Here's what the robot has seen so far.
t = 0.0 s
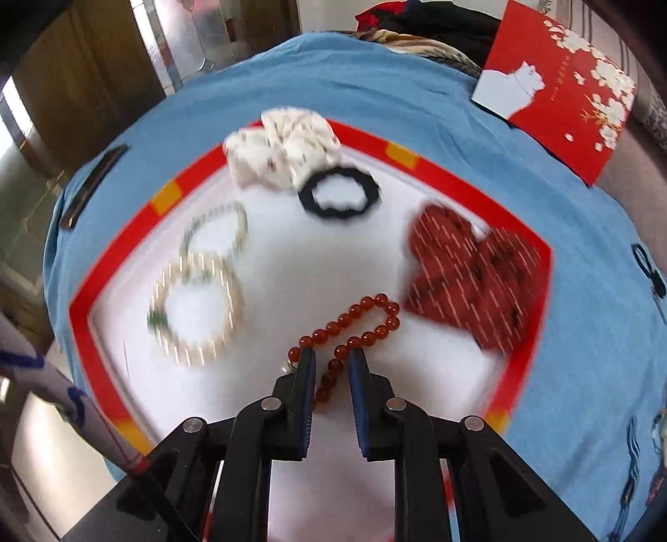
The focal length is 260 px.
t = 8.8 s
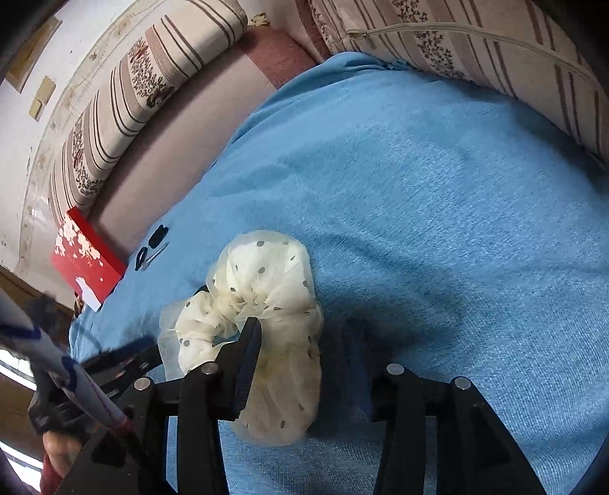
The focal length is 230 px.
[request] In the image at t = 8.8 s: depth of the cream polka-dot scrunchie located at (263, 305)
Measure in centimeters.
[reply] 11.8
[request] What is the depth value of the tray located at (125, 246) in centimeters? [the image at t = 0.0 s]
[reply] 15.7
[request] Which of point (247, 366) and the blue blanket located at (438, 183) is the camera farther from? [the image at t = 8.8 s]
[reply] blue blanket located at (438, 183)
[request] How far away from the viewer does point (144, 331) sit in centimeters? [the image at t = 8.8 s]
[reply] 26.1
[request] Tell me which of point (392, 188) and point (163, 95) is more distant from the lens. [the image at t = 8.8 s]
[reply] point (163, 95)
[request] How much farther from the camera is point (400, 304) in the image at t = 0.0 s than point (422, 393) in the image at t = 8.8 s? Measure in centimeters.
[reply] 8.0
